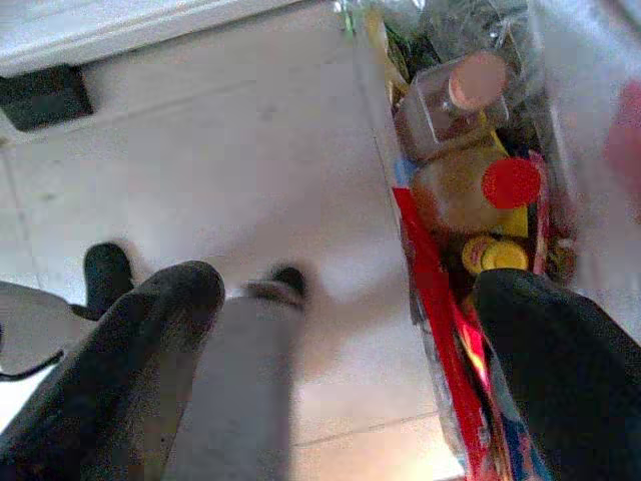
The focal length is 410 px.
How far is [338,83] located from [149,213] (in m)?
0.340

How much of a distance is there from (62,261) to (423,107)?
0.579 meters

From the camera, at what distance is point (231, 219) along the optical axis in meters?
0.612

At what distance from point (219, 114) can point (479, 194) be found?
44.0 centimetres

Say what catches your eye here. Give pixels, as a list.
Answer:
- fridge door bin [471,200]

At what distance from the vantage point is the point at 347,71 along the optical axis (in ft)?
1.953

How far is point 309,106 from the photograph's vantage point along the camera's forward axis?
1.969 ft

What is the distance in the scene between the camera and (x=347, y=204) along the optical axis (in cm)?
60.6

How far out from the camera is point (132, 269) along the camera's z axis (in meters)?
0.612

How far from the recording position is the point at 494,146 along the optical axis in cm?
28.2

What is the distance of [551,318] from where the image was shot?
0.073m

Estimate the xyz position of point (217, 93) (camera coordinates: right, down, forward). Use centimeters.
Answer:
(-15.3, -21.0, 59.8)

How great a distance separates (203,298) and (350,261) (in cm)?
52.1

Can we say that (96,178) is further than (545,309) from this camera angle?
Yes

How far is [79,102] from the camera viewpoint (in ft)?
1.880

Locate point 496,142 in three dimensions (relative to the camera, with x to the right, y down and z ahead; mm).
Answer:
(123, -66, 286)

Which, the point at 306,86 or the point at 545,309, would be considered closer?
the point at 545,309
